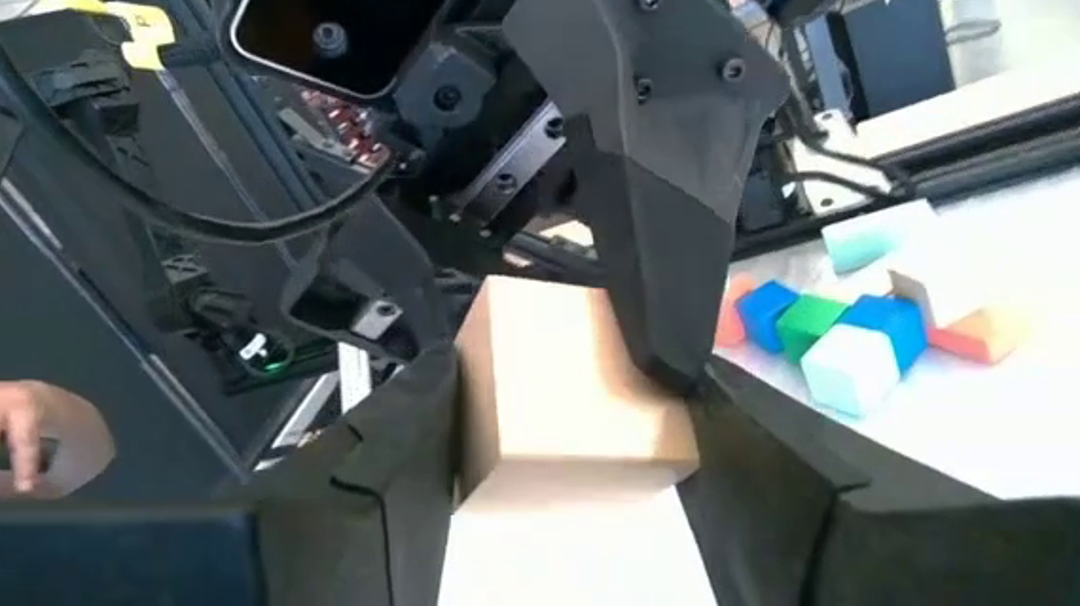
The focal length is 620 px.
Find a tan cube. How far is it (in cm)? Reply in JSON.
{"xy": [580, 436], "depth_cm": 8.5}
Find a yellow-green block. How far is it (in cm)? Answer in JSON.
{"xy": [808, 320], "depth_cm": 34.0}
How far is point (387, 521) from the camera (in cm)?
5.6
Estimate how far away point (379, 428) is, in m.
0.069
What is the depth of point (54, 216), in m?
1.524
